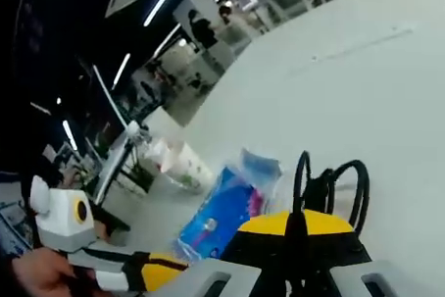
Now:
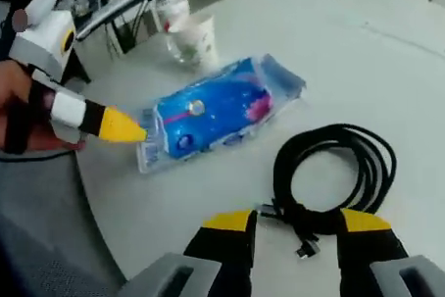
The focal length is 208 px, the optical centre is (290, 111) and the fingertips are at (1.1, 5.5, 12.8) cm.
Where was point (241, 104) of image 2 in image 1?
[241, 204]
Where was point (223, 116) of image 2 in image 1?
[232, 221]
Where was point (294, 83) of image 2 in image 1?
[271, 166]
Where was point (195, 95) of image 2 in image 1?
[206, 215]
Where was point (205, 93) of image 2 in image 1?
[212, 210]
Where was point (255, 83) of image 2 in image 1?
[241, 184]
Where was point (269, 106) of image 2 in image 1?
[259, 197]
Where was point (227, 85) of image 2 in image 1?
[223, 196]
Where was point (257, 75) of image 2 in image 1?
[239, 177]
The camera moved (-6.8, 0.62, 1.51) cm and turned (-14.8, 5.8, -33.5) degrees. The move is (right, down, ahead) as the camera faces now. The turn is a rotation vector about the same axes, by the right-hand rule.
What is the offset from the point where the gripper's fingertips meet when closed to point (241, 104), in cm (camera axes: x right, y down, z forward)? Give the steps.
Same point in image 1: (241, 204)
Lens distortion: too large to triangulate
Estimated depth ≈ 22.7 cm
Right of the camera = (x - centre x) × depth / focal length = (241 - 290) × 22.7 / 208 = -5.3 cm
Down from the camera = (y - centre y) × depth / focal length = (104 - 111) × 22.7 / 208 = -0.8 cm
Offset = (right, down, depth) - fingertips = (-5.3, -0.8, 22.7) - (1.1, 5.5, 12.8) = (-6.4, -6.3, 9.9) cm
Would the fingertips close on that exact spot? no
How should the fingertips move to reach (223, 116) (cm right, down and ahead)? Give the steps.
Same point in image 1: (232, 221)
Lens distortion: too large to triangulate
Estimated depth ≈ 22.1 cm
Right of the camera ≈ -7.3 cm
Down from the camera ≈ 0.5 cm
Offset = (right, down, depth) - fingertips = (-7.3, 0.5, 22.1) - (1.1, 5.5, 12.8) = (-8.4, -5.0, 9.3) cm
Would the fingertips close on that exact spot? no
